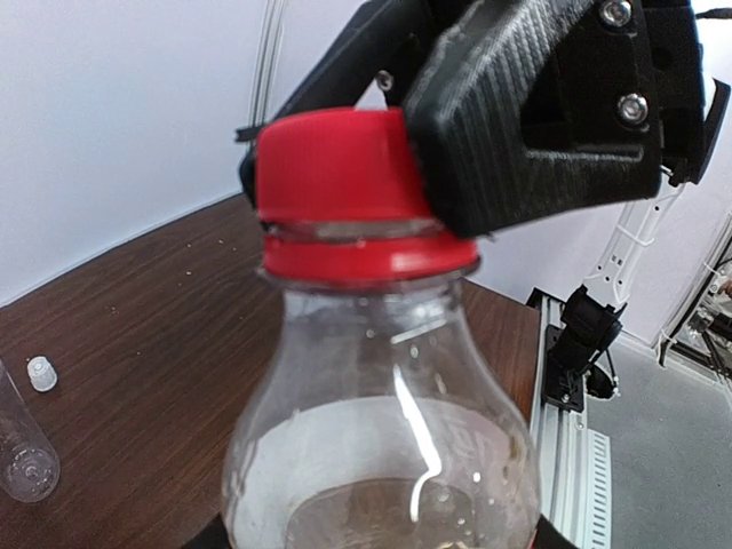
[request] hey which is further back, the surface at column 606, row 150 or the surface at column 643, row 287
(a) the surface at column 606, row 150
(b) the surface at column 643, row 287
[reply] (b)
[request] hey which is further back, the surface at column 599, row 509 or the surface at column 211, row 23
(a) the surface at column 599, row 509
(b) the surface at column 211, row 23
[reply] (b)
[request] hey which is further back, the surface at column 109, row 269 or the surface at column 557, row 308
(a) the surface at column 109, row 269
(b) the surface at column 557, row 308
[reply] (b)
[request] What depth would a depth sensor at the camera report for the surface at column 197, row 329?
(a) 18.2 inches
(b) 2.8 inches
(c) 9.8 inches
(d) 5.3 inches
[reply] (a)
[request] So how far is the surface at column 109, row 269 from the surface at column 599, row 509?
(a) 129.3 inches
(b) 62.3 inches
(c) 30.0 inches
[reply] (c)
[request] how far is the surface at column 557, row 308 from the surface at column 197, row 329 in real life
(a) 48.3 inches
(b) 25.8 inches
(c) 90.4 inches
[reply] (b)
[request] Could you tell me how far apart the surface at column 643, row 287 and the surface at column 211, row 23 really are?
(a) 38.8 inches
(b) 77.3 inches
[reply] (a)
